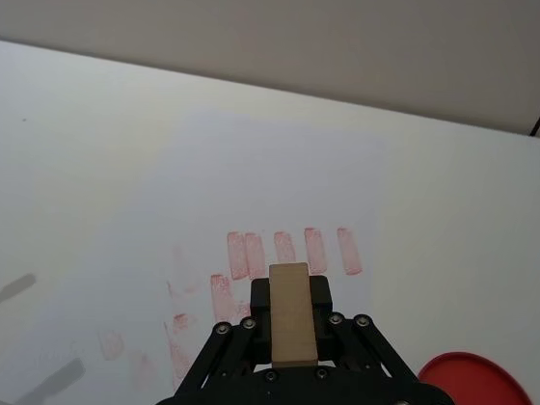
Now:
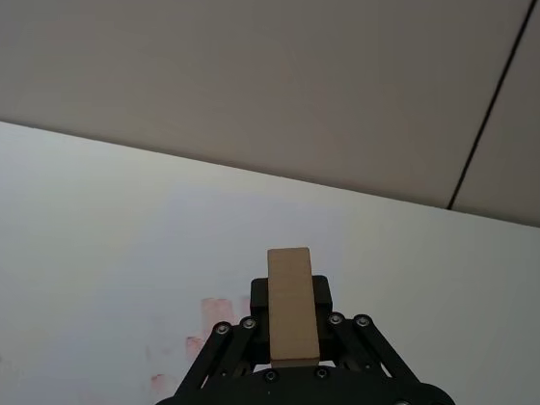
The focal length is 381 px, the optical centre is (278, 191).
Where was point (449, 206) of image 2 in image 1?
[533, 132]
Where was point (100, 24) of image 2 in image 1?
out of view
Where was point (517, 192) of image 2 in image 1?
out of view
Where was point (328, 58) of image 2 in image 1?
out of view
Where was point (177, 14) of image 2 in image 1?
out of view
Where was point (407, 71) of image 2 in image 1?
out of view
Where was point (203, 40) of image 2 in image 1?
out of view
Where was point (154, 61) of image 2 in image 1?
out of view
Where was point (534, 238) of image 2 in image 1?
out of view
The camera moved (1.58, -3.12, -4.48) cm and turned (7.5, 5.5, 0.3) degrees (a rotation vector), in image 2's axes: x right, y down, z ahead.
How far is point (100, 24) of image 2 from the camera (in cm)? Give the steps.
Same point in image 1: out of view, so can't triangulate
Estimated depth ≈ 42.7 cm
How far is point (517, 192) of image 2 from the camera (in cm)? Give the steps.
Same point in image 1: out of view, so can't triangulate
Estimated depth ≈ 41.4 cm
